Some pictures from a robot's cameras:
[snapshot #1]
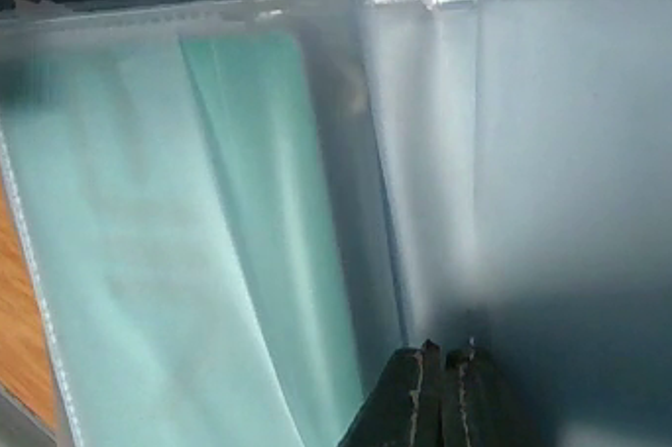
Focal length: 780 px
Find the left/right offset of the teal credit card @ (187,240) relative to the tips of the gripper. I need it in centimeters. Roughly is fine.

left: 3 centimetres

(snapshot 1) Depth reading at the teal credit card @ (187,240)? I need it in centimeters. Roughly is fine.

about 10 centimetres

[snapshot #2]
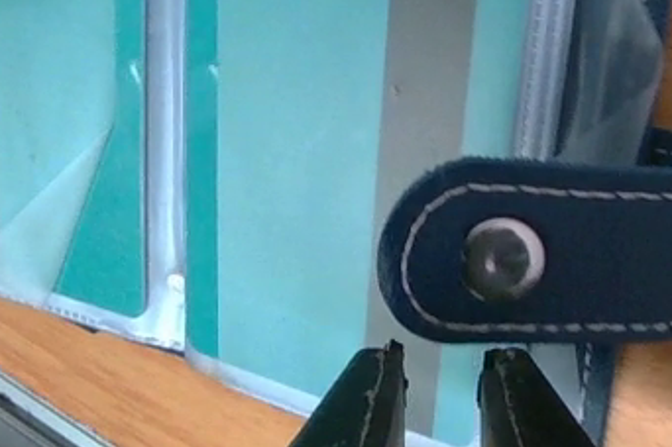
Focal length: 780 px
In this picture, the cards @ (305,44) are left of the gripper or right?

left

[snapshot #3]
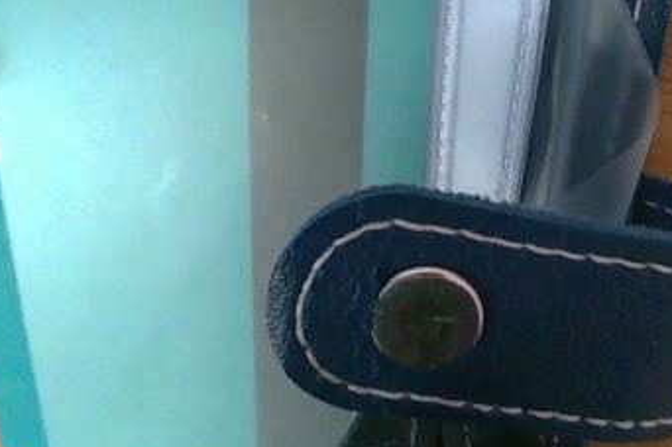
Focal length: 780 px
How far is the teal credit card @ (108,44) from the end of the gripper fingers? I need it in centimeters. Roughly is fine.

about 6 centimetres

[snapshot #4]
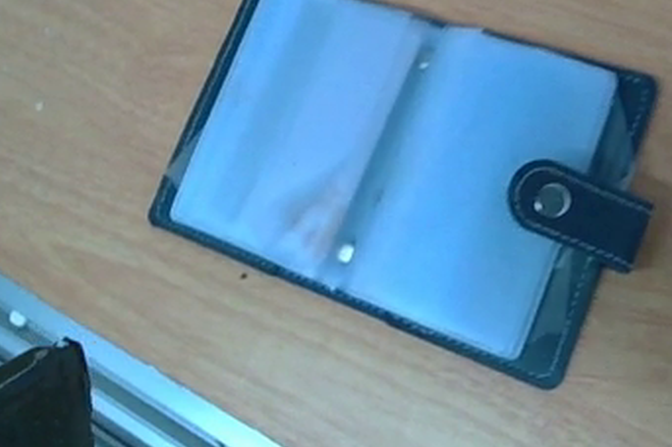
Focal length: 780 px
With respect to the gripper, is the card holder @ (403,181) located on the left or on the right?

left

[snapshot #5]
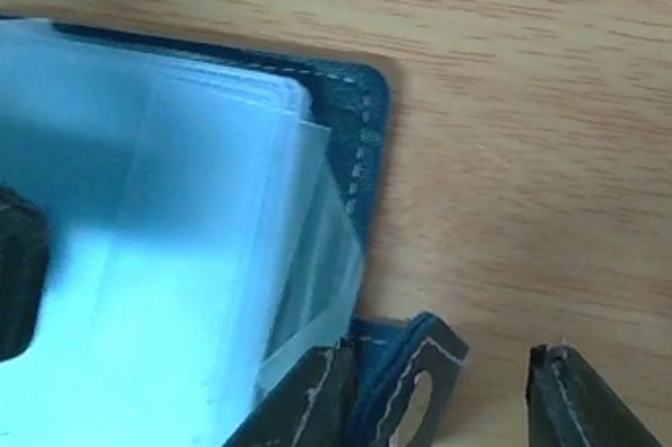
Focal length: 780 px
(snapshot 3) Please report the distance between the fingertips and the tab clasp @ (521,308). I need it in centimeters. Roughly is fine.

about 4 centimetres

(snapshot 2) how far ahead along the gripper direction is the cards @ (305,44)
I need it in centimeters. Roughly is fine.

about 4 centimetres

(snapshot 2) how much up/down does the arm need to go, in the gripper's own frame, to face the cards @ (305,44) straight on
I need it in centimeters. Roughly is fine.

up: 3 centimetres

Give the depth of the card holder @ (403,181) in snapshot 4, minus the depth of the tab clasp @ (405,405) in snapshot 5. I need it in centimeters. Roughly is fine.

15 centimetres

